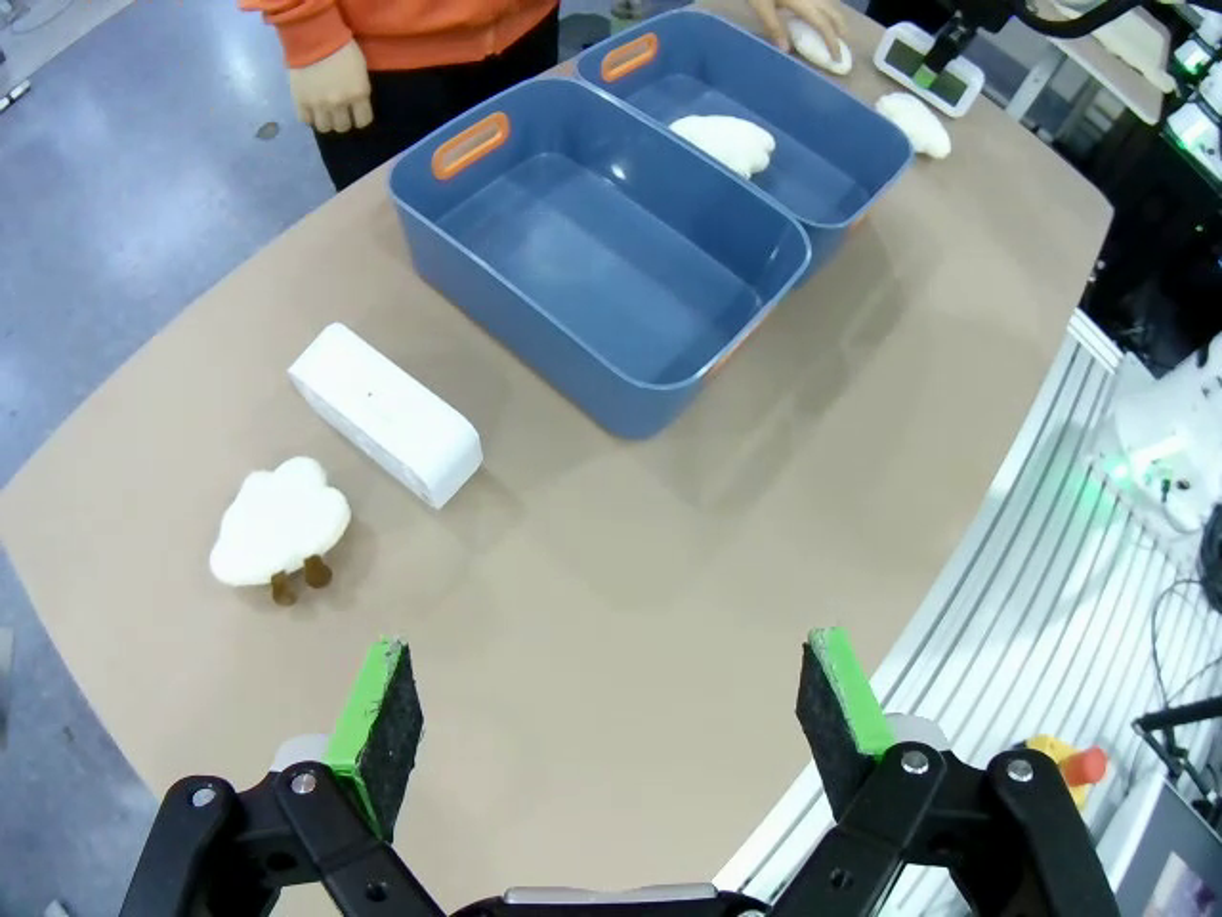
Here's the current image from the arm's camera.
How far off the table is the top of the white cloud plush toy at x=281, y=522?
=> 39 millimetres
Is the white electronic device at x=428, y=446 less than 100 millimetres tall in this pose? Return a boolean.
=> true
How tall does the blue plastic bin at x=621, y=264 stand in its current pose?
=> 95 millimetres
